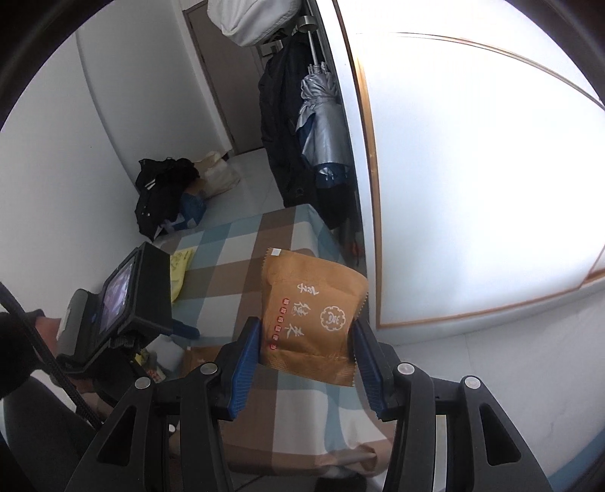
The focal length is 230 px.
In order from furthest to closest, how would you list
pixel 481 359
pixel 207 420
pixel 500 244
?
pixel 481 359 > pixel 500 244 > pixel 207 420

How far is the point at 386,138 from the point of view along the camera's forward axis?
0.743ft

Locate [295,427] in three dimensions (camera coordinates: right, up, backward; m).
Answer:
(-0.011, -0.146, -0.170)

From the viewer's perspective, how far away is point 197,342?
263mm

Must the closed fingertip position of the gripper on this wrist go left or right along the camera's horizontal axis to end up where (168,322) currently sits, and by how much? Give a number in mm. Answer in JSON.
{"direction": "left", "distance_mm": 85}

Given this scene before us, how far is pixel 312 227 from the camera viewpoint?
1.215ft

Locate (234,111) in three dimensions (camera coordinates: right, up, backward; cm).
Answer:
(-80.0, 164.6, -206.3)

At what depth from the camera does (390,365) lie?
0.247 ft

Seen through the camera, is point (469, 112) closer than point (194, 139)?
Yes

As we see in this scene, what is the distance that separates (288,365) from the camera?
0.10 m

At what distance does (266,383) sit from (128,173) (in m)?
1.56

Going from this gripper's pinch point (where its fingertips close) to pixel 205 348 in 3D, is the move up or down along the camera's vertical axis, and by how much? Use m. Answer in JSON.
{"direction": "down", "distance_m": 0.068}

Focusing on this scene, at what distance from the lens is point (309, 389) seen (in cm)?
19.4

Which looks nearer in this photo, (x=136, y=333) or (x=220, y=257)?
(x=136, y=333)

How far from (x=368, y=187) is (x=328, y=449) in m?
0.29

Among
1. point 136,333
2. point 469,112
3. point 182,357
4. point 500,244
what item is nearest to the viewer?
point 136,333

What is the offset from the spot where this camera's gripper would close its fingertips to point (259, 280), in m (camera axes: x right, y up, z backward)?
(-0.066, 0.013, -0.179)

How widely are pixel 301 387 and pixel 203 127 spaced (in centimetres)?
251.2

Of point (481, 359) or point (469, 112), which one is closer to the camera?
point (469, 112)

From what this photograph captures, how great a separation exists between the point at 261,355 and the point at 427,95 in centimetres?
28.2

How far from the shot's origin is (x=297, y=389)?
0.643 ft

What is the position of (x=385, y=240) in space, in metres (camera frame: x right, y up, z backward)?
(0.117, 0.034, -0.337)

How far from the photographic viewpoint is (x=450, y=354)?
0.53m

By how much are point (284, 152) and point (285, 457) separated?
0.48 metres

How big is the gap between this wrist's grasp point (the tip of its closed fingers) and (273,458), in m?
0.14

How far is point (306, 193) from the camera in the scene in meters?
0.45

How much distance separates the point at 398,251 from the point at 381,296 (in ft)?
0.40
